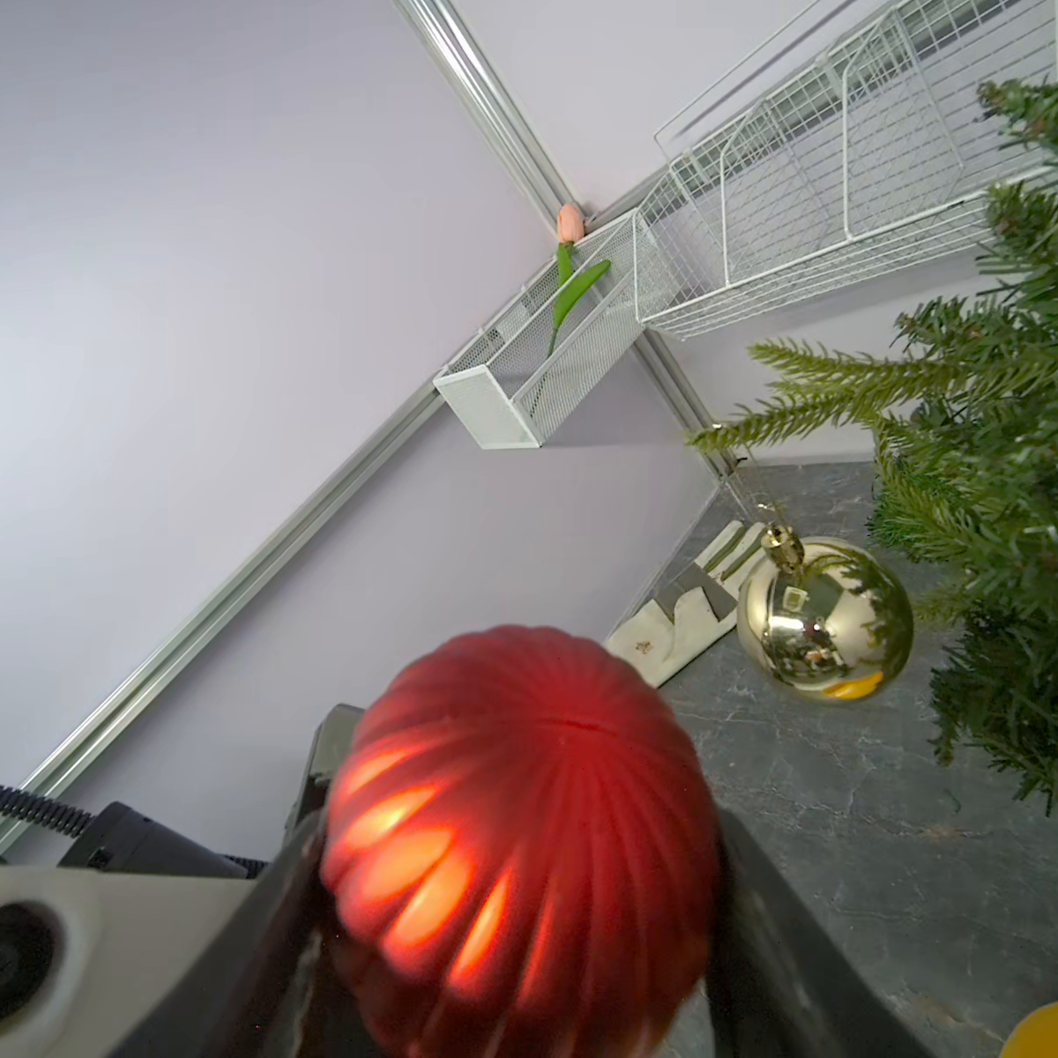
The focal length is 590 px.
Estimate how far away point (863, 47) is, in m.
0.441
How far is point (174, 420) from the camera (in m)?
0.607
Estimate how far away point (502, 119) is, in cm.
74.4
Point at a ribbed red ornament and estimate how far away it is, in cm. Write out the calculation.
Location: (521, 824)
Endpoints: (326, 842), (718, 842)
Apparent span = 718 − 326 = 392 px
Physical span ≈ 4.8 cm
Distance = focal length × physical span ÷ apparent span = 590 × 4.8 ÷ 392 = 7.2 cm
